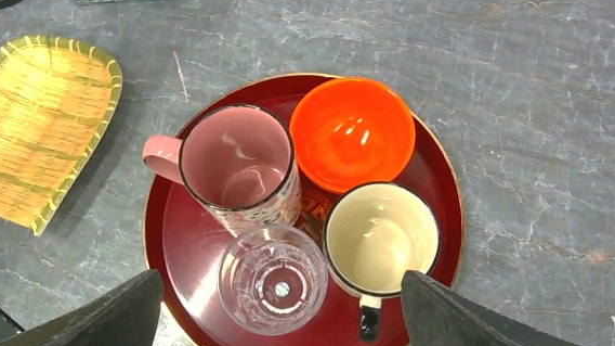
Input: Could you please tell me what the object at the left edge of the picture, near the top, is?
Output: It is a yellow woven basket or tray.
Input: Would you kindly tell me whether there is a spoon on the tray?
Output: No
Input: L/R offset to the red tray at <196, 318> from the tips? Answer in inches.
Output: 3.2 inches to the left
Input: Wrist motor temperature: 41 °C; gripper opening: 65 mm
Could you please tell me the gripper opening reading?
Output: 65 mm
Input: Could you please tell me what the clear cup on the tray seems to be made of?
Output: Clear glass or plastic
